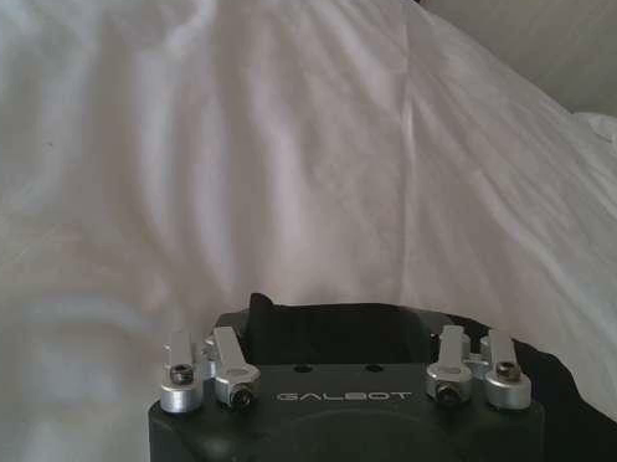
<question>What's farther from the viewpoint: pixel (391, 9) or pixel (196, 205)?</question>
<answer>Comparing pixel (391, 9) with pixel (196, 205), the object at greater depth is pixel (391, 9).</answer>
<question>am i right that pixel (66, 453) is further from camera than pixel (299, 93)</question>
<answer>no</answer>
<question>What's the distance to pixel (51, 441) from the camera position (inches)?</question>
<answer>The distance between the lens and pixel (51, 441) is 5.2 inches.</answer>
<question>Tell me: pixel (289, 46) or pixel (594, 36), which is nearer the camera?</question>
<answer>In the comparison between pixel (289, 46) and pixel (594, 36), the closer to the camera is pixel (289, 46).</answer>
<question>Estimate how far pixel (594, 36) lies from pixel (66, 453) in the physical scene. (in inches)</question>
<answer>Pixel (66, 453) and pixel (594, 36) sit about 141.1 inches from each other.</answer>
